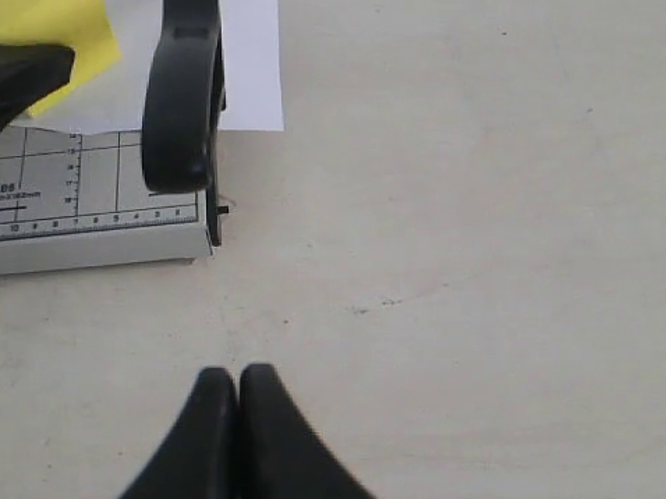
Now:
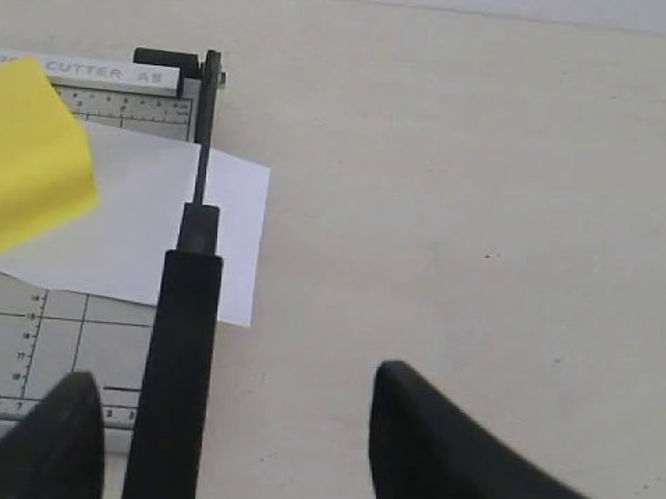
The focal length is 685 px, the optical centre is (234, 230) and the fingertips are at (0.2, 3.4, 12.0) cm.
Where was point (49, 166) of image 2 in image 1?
[60, 4]
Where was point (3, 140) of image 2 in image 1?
out of view
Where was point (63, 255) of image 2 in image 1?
[91, 100]
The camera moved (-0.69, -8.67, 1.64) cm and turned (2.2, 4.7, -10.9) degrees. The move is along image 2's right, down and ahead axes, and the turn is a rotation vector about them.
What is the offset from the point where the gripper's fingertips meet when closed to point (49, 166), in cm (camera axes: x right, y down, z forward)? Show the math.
Same point in image 1: (60, 4)
Lens distortion: small
Without the rotation = (60, 4) rotated by (-2.2, -4.7, 10.9) degrees = (46, -6)
Parallax in y = -6 - 166 = -172 px
Pixels from centre = -6 - 230 = -236 px
Depth = (focal length * move down - pixels from centre * move ahead) / parallax = (685 * (-8.67) - (-236) * 1.64) / (-172) = (-5938.95 - (-387.04)) / (-172) = -5551.91 / (-172) = 32.3 cm
Right of the camera = (x - centre x) * depth / focal length = (49 - 234) * 32.3 / 685 = -8.7 cm
Down from the camera = (y - centre y) * depth / focal length = (166 - 230) * 32.3 / 685 = -3.0 cm
Offset = (right, down, depth) - fingertips = (-8.7, -3.0, 32.3) - (0.2, 3.4, 12.0) = (-8.9, -6.4, 20.3) cm
Between the fingers? no
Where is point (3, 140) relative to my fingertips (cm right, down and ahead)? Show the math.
Same point in image 1: out of view, so can't triangulate
Estimated depth ~ 31.5 cm
Right of the camera = (x - centre x) * depth / focal length = (3 - 234) * 31.5 / 685 = -10.6 cm
Down from the camera = (y - centre y) * depth / focal length = (140 - 230) * 31.5 / 685 = -4.1 cm
Offset = (right, down, depth) - fingertips = (-10.6, -4.1, 31.5) - (0.2, 3.4, 12.0) = (-10.8, -7.5, 19.5) cm
Between the fingers? no
